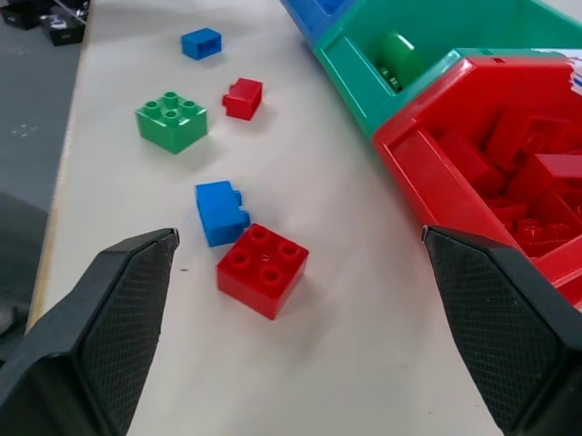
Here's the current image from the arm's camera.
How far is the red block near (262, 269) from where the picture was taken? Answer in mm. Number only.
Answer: 155
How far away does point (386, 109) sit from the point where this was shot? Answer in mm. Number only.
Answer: 215
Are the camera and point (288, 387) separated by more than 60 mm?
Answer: Yes
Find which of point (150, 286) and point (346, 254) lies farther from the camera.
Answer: point (346, 254)
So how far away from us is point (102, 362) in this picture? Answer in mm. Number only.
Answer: 60
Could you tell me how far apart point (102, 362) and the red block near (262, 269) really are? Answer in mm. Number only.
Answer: 97
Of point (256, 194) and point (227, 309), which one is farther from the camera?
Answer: point (256, 194)
